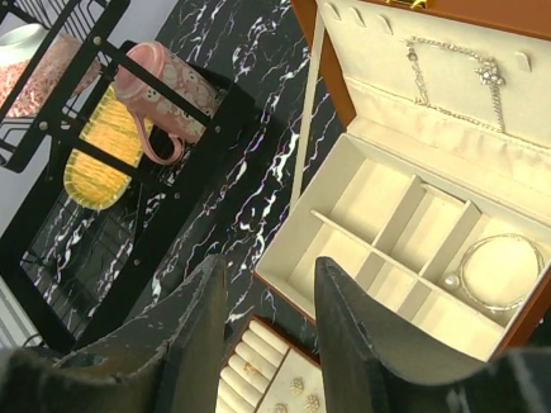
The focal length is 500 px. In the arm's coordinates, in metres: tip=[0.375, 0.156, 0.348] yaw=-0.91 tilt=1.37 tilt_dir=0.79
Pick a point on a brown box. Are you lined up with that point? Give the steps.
Brown box: at (412, 170)
Where the gripper would land if lowered vertically: (489, 377)
Error right in the picture ≈ -0.027 m
Error up in the picture ≈ 0.180 m
Picture right, in the arm's axes = (cos(yaw), sin(yaw)) = (cos(-0.91), sin(-0.91)) = (0.614, -0.790)
Picture up, in the arm's axes = (-sin(yaw), cos(yaw)) = (0.790, 0.614)
Move = error right * picture right + error up * picture up = -0.027 * (0.614, -0.790) + 0.180 * (0.790, 0.614) = (0.126, 0.132) m
Target = tip + move = (0.375, 0.156) + (0.126, 0.132) = (0.501, 0.288) m
Distance to move = sqrt(0.126^2 + 0.132^2) = 0.182 m
Lined up (within 0.02 m)? 0.182 >= 0.02, so no
